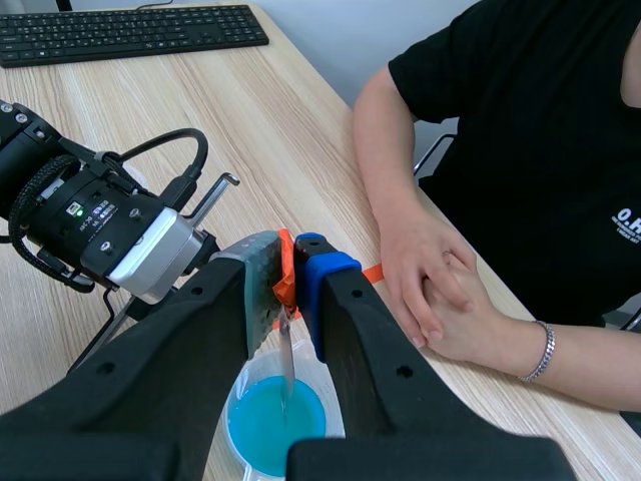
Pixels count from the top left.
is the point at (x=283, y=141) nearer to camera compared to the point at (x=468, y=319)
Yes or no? no
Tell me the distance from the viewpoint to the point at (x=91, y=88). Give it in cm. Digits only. 56.7
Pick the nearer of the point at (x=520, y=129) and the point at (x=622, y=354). point at (x=622, y=354)
